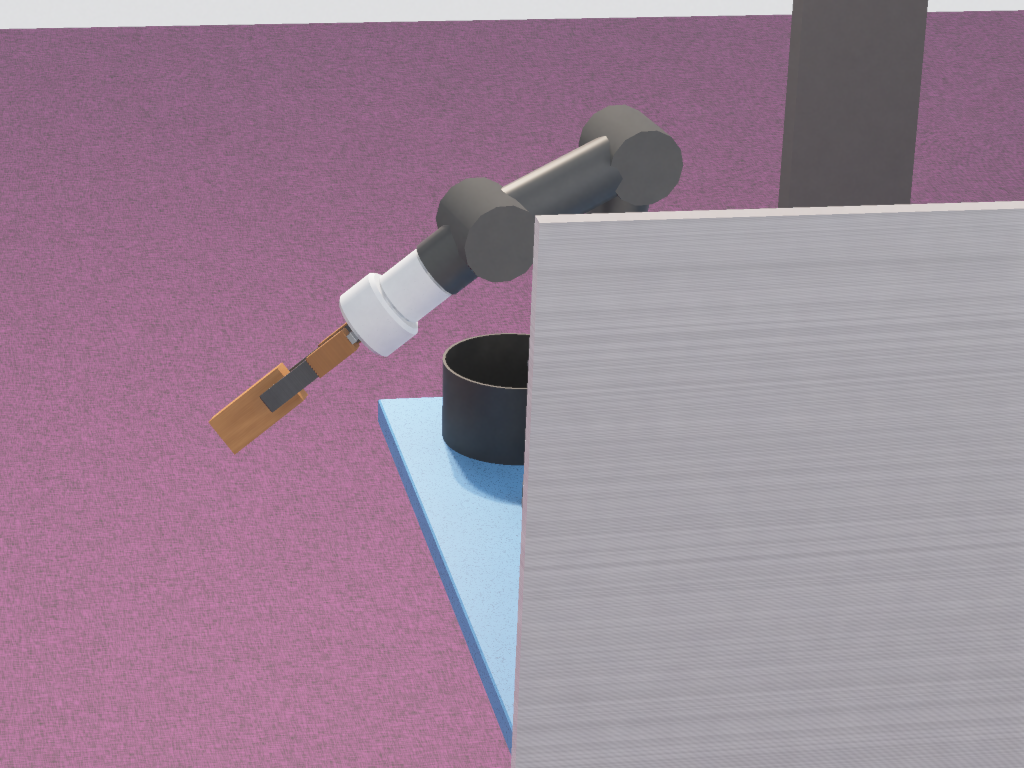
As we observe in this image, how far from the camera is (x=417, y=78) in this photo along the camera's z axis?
26.130 ft

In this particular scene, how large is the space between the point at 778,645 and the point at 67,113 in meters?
4.679

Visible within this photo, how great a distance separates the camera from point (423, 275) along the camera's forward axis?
11.362 ft

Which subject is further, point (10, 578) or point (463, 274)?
point (10, 578)

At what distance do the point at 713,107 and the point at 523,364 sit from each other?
12.995 ft

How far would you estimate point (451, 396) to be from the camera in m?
3.844

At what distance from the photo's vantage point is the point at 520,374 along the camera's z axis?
396.5 cm

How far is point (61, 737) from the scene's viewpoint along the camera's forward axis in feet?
16.202

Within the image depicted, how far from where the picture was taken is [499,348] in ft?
12.964

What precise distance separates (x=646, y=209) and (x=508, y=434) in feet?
1.191

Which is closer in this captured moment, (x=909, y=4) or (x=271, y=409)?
(x=271, y=409)

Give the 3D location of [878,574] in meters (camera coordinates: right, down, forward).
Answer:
(0.346, 0.180, 3.187)

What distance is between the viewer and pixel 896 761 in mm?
3271

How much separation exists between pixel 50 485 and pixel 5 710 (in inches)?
31.87

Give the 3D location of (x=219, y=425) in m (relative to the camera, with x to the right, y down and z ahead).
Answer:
(-0.306, 0.043, 3.535)

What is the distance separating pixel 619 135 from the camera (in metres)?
3.537

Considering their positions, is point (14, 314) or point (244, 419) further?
point (14, 314)
